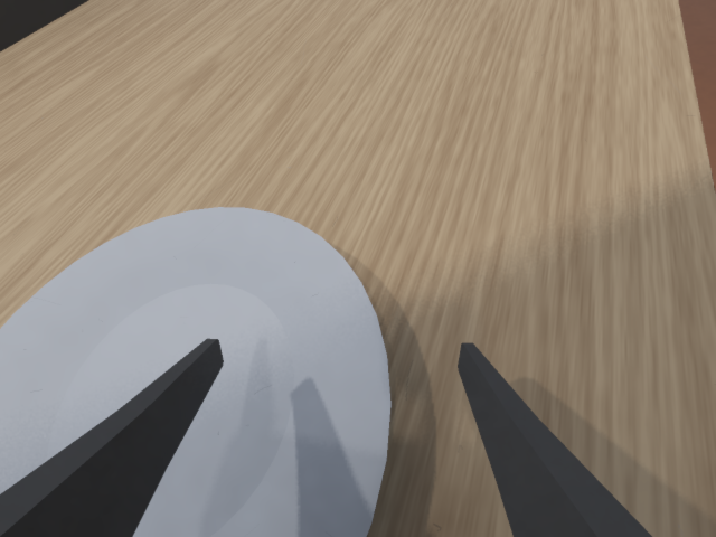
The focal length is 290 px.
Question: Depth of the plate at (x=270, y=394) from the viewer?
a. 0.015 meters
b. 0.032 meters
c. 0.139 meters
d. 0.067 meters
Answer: c. 0.139 meters

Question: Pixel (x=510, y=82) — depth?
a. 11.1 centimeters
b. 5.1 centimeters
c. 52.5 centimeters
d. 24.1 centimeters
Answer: d. 24.1 centimeters

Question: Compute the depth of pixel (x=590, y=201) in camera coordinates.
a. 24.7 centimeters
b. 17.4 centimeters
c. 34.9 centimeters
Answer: b. 17.4 centimeters

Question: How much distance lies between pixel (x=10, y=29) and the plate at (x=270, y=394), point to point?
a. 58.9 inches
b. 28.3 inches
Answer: b. 28.3 inches

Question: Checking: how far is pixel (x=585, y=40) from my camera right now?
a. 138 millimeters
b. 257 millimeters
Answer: b. 257 millimeters

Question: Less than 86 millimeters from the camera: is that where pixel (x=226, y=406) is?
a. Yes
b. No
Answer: b. No

